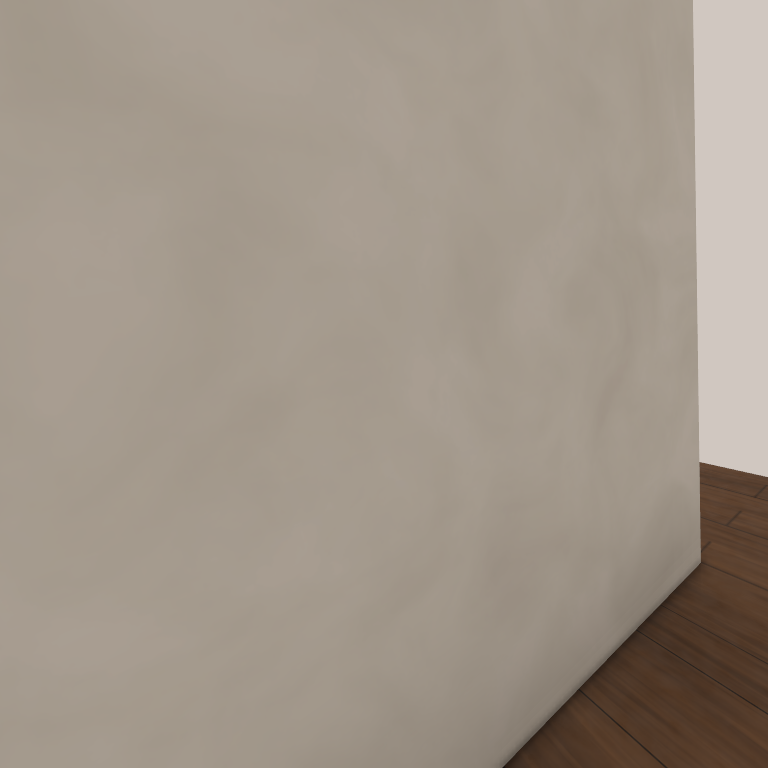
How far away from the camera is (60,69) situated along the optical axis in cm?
35.6

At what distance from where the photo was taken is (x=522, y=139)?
0.660 metres

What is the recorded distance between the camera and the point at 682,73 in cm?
90.1

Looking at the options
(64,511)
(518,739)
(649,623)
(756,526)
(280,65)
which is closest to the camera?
(64,511)

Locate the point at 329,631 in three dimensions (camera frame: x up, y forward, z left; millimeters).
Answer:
(-399, 555, 88)

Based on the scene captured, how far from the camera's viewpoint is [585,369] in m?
0.813

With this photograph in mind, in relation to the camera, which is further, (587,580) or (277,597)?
(587,580)

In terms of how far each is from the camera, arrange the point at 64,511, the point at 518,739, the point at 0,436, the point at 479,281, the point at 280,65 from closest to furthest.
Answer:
1. the point at 0,436
2. the point at 64,511
3. the point at 280,65
4. the point at 479,281
5. the point at 518,739

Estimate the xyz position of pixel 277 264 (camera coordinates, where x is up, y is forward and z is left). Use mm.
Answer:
(164, 471, 146)

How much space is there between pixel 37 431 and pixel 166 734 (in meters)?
0.430

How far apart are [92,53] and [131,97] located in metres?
0.046

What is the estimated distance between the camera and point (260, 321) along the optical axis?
0.467 metres

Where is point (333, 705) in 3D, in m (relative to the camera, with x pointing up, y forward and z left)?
(-0.533, 0.570, 0.084)

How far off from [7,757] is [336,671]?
1.284 ft

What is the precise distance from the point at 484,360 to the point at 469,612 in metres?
0.512

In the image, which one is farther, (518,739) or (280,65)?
(518,739)

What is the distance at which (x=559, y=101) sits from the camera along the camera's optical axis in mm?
698

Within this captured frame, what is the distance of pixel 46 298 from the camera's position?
365 millimetres

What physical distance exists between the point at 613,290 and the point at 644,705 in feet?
3.378

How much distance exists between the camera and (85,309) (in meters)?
0.381

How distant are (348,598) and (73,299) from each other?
0.560 meters

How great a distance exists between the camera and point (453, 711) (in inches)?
27.65

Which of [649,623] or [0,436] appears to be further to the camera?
[649,623]
